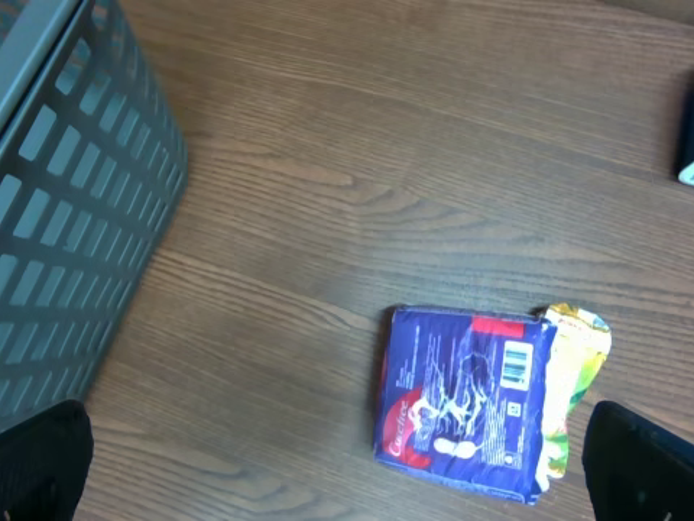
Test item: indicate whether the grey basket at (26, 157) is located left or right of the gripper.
Should be left.
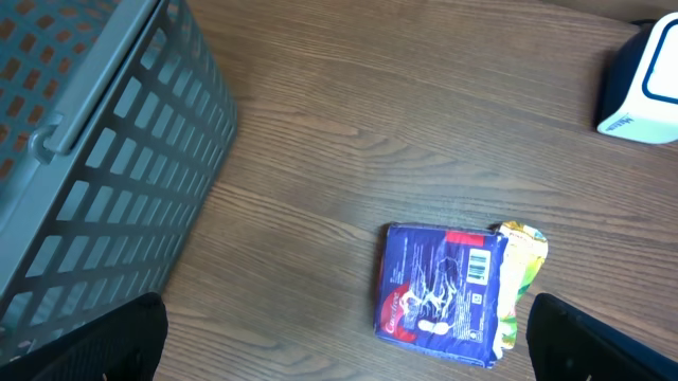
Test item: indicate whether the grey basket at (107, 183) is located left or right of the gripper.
Should be left.
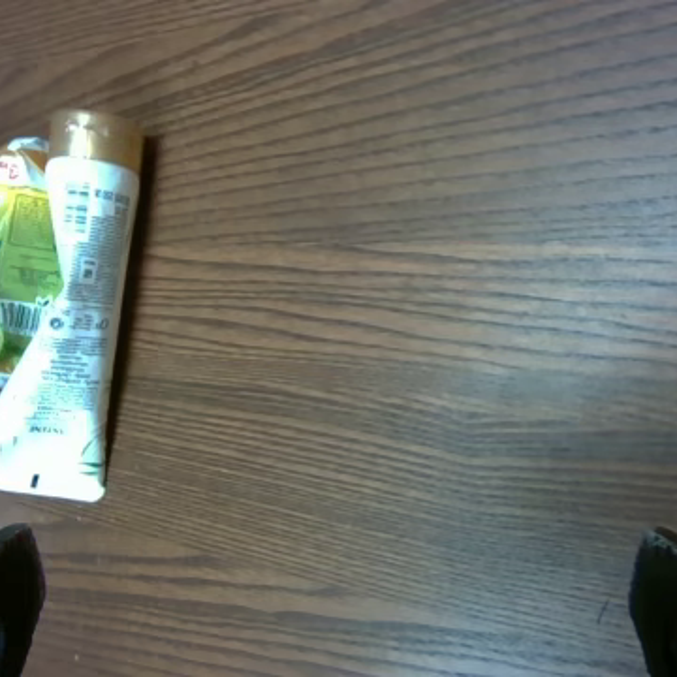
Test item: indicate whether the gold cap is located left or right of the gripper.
Should be left.
